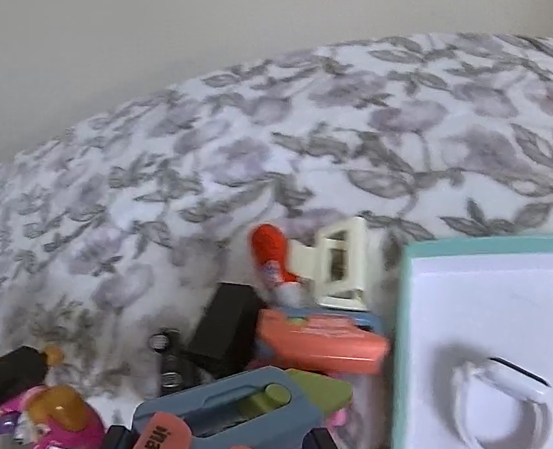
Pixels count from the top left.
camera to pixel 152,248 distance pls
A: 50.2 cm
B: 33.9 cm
B
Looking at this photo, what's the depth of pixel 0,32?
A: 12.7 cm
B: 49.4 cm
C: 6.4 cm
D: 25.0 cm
B
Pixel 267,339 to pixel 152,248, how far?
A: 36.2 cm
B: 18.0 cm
B
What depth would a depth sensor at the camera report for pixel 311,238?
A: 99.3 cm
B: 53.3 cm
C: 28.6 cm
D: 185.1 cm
C
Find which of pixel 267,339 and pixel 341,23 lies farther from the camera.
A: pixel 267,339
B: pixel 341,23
B
